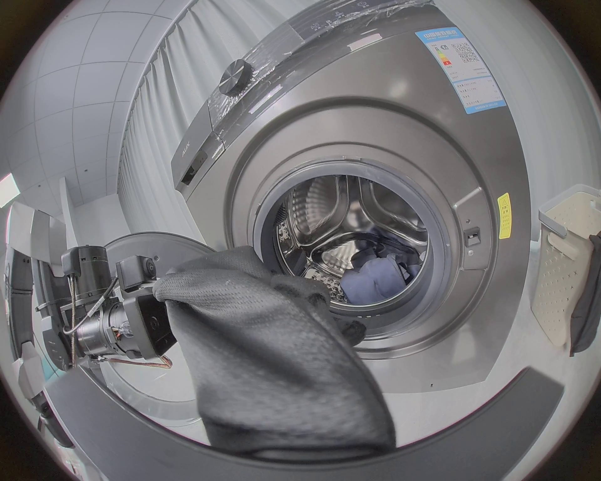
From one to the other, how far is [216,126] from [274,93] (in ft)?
0.37

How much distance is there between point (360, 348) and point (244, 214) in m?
0.36

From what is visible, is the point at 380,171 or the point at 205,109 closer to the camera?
the point at 380,171

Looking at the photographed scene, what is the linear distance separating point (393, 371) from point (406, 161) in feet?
1.37

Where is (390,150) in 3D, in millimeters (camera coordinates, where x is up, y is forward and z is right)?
(100, 154, 100)

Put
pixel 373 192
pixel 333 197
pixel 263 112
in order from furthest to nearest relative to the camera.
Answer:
1. pixel 333 197
2. pixel 373 192
3. pixel 263 112

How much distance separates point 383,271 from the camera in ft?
1.16

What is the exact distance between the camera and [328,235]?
55.6 cm

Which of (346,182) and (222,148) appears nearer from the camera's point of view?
(222,148)

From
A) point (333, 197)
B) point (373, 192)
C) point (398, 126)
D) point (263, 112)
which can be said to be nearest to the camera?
point (398, 126)

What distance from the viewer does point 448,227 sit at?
153 mm

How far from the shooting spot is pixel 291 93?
0.16 meters

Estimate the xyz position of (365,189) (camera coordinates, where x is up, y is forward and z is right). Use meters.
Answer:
(0.145, 0.435, 0.186)

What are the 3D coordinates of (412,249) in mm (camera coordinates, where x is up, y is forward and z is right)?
(-28, 441, 346)

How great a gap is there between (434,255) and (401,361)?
25.1 cm

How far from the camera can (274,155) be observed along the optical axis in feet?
0.71

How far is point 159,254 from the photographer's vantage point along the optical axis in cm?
23.9

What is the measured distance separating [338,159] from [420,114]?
0.11 m

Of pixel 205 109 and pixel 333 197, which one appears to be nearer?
pixel 205 109

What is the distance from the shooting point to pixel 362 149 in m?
0.17

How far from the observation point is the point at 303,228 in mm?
604

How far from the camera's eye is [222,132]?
0.715 ft

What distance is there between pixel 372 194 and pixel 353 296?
0.29 m
